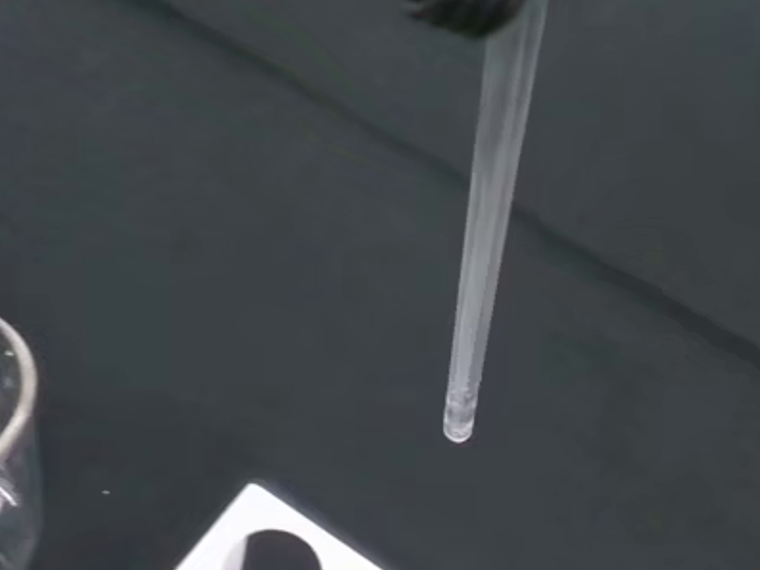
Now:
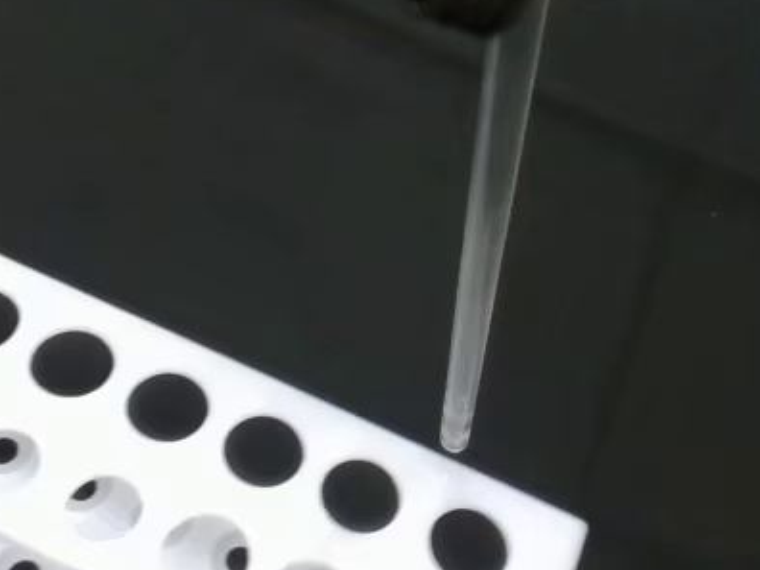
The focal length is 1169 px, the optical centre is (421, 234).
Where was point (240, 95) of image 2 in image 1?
[547, 367]
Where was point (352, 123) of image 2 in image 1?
[652, 408]
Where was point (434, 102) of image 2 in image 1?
[732, 393]
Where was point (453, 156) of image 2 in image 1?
[752, 454]
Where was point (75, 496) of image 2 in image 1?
out of view
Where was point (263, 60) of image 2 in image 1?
[568, 333]
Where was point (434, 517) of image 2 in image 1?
out of view
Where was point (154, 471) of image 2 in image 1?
out of view
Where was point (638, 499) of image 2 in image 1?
out of view
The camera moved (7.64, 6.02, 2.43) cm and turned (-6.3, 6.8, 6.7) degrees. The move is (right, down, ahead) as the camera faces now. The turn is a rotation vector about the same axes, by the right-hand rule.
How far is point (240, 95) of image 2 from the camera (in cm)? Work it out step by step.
In image 1: (547, 367)
Lens distortion: small
With the camera's turn undone = (547, 367) rotated by (6.3, -6.8, -6.7) degrees = (415, 230)
Disparity in x = 415 - 240 = 175 px
Pixels from centre = 415 - 421 = -6 px
Depth = (focal length × move right - pixels from centre × move ahead) / disparity = (1169 × 7.64 - (-6) × 2.43) / 175 = (8931.16 - (-14.58)) / 175 = 8945.74 / 175 = 51.1 cm
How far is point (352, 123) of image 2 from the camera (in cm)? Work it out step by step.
In image 1: (652, 408)
Lens distortion: small
With the camera's turn undone = (652, 408) rotated by (6.3, -6.8, -6.7) degrees = (520, 257)
Disparity in x = 520 - 352 = 168 px
Pixels from centre = 520 - 421 = 99 px
Depth = (focal length × move right - pixels from centre × move ahead) / disparity = (1169 × 7.64 - 99 × 2.43) / 168 = (8931.16 - 240.57) / 168 = 8690.59 / 168 = 51.7 cm
